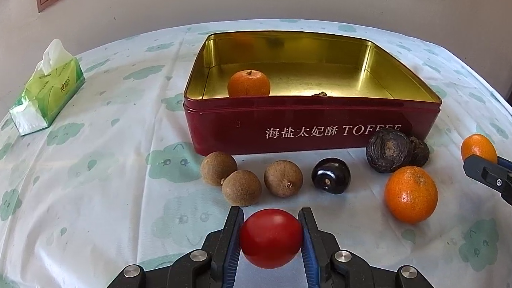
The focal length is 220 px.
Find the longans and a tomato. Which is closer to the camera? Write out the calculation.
Longans: at (241, 187), depth ≈ 13.5 cm
Tomato: at (270, 238), depth ≈ 9.7 cm
Depths: 9.7 < 13.5
Closer: tomato
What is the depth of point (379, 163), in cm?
16.1
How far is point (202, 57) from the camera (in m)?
0.218
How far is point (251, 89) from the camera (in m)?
0.204
